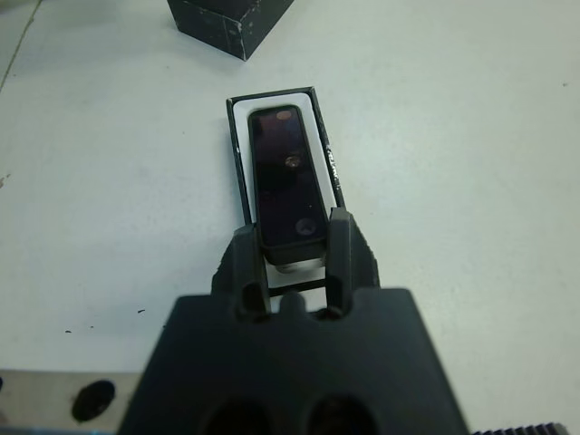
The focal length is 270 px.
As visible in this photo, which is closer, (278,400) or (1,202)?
(278,400)

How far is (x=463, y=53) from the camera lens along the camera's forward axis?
18.4 centimetres

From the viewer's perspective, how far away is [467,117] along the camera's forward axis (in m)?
0.171

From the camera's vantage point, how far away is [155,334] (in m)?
0.132

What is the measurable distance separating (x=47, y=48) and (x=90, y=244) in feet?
0.477

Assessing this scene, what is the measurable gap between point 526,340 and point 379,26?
215 mm

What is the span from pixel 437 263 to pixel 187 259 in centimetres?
13.5

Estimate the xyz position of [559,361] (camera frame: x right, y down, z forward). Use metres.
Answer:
(0.137, 0.068, 0.137)

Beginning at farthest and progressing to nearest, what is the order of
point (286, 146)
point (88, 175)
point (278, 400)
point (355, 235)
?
point (88, 175)
point (286, 146)
point (355, 235)
point (278, 400)

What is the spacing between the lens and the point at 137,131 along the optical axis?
159mm

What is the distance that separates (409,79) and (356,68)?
3.5 cm

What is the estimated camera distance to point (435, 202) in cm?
15.5

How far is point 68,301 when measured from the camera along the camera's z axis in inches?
5.27

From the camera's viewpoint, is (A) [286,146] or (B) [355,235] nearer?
(B) [355,235]

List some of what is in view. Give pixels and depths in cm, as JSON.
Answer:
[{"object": "box", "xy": [237, 159], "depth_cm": 13.6}]

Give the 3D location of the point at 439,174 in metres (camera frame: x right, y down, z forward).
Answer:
(0.083, -0.035, 0.160)

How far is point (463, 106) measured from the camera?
0.173 m

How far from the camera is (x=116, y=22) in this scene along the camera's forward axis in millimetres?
179
